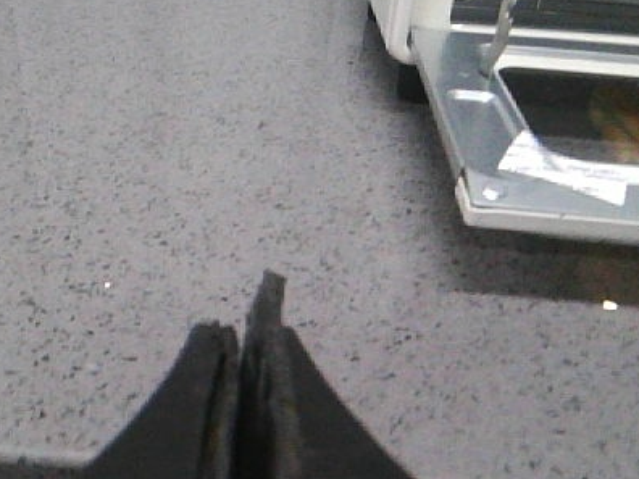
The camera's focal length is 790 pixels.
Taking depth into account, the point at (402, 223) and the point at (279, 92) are 134mm apart.
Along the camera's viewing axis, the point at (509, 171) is 258mm out.
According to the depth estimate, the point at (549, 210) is 243mm from the camera.
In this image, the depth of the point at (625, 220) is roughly 244mm.
